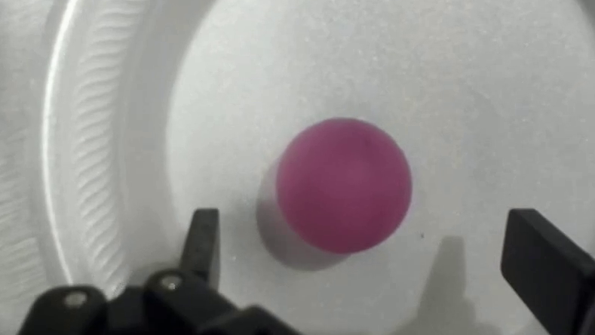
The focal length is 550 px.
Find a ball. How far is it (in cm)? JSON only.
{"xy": [343, 184], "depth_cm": 14.8}
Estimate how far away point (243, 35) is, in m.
0.170
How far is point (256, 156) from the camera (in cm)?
17.4
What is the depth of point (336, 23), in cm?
17.3
